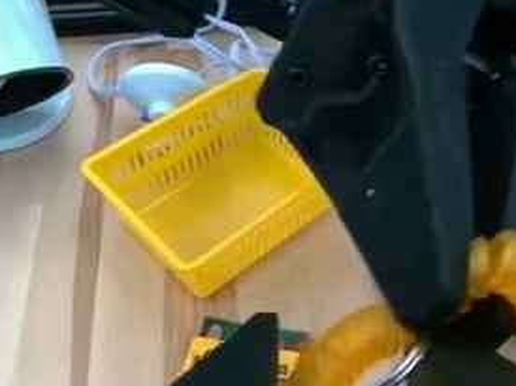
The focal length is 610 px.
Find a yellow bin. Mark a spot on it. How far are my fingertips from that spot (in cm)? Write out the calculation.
Where the fingertips would meet: pixel (343, 335), depth ≈ 10.9 cm
Yellow bin: pixel (206, 181), depth ≈ 44.9 cm
Forward = object depth - fingertip depth = 44.9 - 10.9 = 34.0 cm
Right of the fingertips ≈ -6.7 cm
Down from the fingertips ≈ -5.5 cm
Straight-line distance = √(forward² + right² + down²) = √(34.0² + (-6.7)² + (-5.5)²) = 35.1 cm
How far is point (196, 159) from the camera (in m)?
0.44
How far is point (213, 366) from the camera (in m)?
0.08
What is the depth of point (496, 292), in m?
0.09
